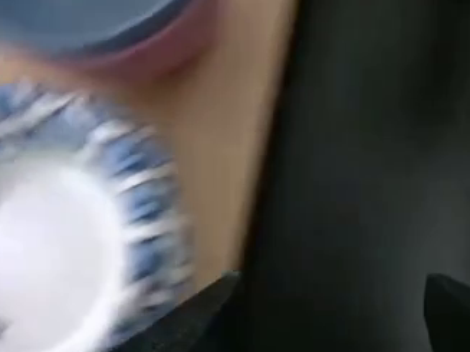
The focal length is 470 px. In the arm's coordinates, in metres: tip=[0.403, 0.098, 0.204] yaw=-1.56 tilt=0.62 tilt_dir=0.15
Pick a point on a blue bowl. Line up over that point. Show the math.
Blue bowl: at (68, 0)
Where the gripper would land: (341, 321)
Gap right in the image: about -0.139 m
Gap up in the image: about 0.163 m
Image right, in the arm's axes = (cos(yaw), sin(yaw)) = (cos(-1.56), sin(-1.56)) = (0.011, -1.000)
Image up, in the arm's axes = (-sin(yaw), cos(yaw)) = (1.000, 0.011)
Move = gap right * image right + gap up * image up = -0.139 * (0.011, -1.000) + 0.163 * (1.000, 0.011) = (0.161, 0.141) m
New position = tip + move = (0.403, 0.098) + (0.161, 0.141) = (0.564, 0.239) m
Distance to move = sqrt(0.161^2 + 0.141^2) = 0.214 m
Lined up before moving (within 0.02 m)? 0.214 >= 0.02, so no
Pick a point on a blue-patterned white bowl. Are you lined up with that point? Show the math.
Blue-patterned white bowl: at (10, 262)
Where the gripper would land: (341, 321)
Gap right in the image: about -0.195 m
Gap up in the image: about 0.032 m
Image right, in the arm's axes = (cos(yaw), sin(yaw)) = (cos(-1.56), sin(-1.56)) = (0.011, -1.000)
Image up, in the arm's axes = (-sin(yaw), cos(yaw)) = (1.000, 0.011)
Move = gap right * image right + gap up * image up = -0.195 * (0.011, -1.000) + 0.032 * (1.000, 0.011) = (0.030, 0.195) m
New position = tip + move = (0.403, 0.098) + (0.030, 0.195) = (0.433, 0.293) m
Distance to move = sqrt(0.030^2 + 0.195^2) = 0.197 m
Lined up (within 0.02 m)? 0.197 >= 0.02, so no
